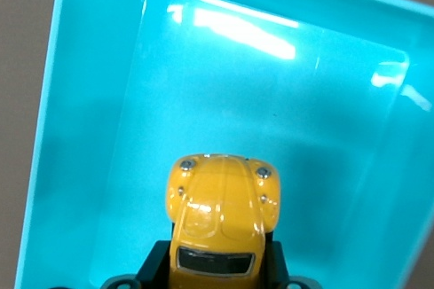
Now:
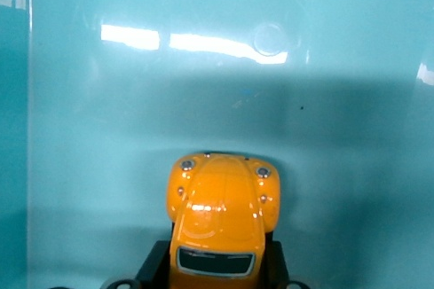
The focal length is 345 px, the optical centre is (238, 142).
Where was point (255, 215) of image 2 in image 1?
moved
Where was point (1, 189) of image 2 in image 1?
[106, 129]
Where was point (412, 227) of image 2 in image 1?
[324, 189]
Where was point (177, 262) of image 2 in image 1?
moved
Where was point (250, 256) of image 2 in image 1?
moved
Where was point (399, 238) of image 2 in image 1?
[317, 194]
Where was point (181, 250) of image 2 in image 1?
moved
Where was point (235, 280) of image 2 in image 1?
moved
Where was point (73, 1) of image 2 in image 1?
[159, 34]
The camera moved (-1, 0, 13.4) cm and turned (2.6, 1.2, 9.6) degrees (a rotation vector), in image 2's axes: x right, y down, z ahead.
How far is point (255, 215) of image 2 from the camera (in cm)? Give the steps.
Same point in image 1: it moved, so can't triangulate
Estimated depth ≈ 13.7 cm
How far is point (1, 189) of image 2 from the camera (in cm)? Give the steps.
Same point in image 1: (106, 129)
Lens distortion: small
With the camera's turn undone = (106, 129) rotated by (-2.6, -1.2, -9.6) degrees = (99, 168)
Parallax in x = 99 - 1 = 98 px
Pixels from centre = 99 - 238 = -139 px
Depth = (focal length · move right - pixels from centre · move ahead) / parallax = (345 · (-1) - (-139) · 13.4) / 98 = (-345 - (-1862.6)) / 98 = 1517.6 / 98 = 15.5 cm
